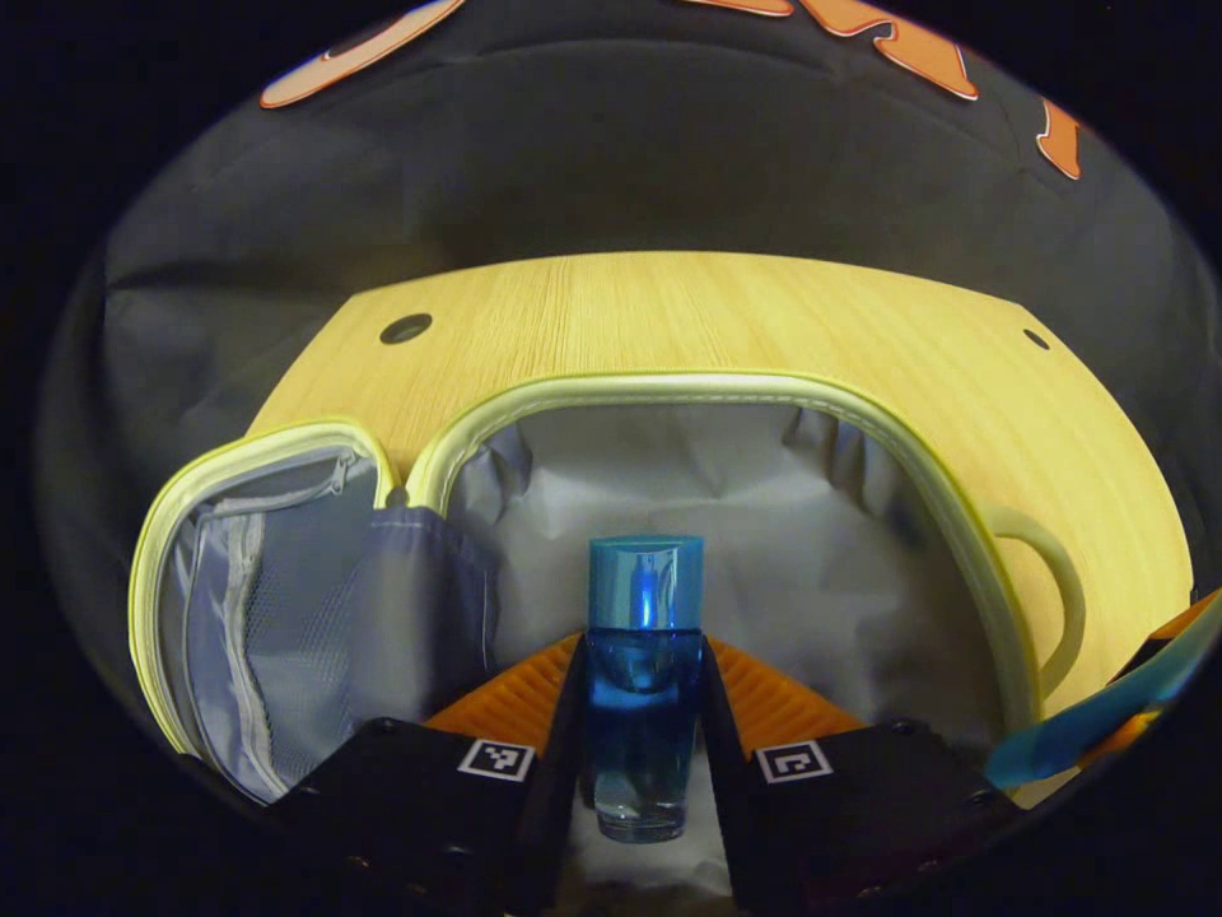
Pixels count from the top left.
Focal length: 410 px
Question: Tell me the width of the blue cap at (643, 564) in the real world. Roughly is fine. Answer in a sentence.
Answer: That'd be about 0.04 metres.

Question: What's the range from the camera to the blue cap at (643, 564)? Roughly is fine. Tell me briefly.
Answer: Somewhere near 0.14 metres.

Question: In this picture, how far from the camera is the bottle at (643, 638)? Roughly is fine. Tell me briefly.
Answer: Estimated at 0.13 metres.

